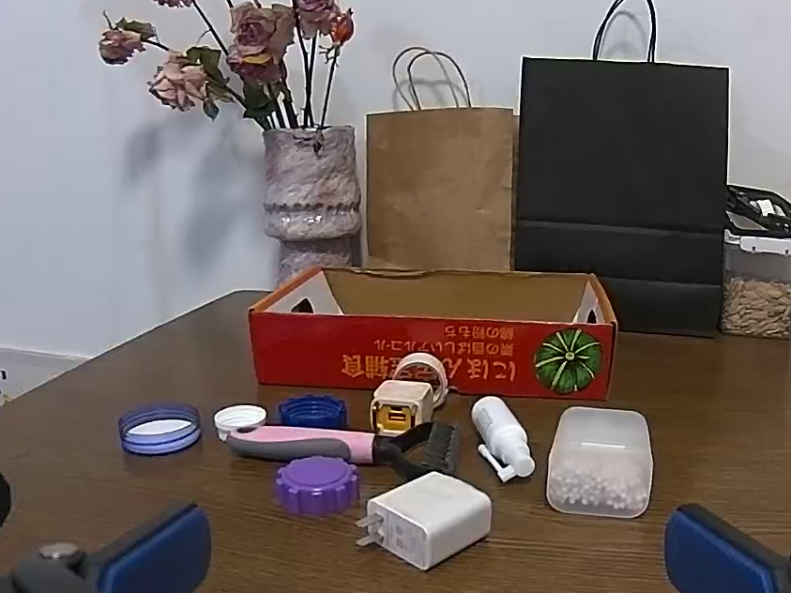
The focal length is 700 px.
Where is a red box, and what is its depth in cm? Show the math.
Pixel: (509, 333)
Edge pixels: (249, 323), (615, 338)
Size in pixels = √((615 − 249)² + (338 − 323)²) = 366 px
Actual size ≈ 32.8 cm
Depth = focal length × actual size ÷ size in pixels = 700 × 32.8 ÷ 366 = 62.7 cm
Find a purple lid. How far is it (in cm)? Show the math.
Pixel: (310, 486)
Edge pixels: (275, 486), (357, 486)
Size in pixels = 357 − 275 = 82 px
Actual size ≈ 5.3 cm
Depth = focal length × actual size ÷ size in pixels = 700 × 5.3 ÷ 82 = 45.2 cm
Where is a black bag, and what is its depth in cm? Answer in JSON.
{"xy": [623, 147], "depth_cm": 78.9}
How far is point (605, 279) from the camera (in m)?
0.829
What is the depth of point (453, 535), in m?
0.373
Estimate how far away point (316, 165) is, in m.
0.870
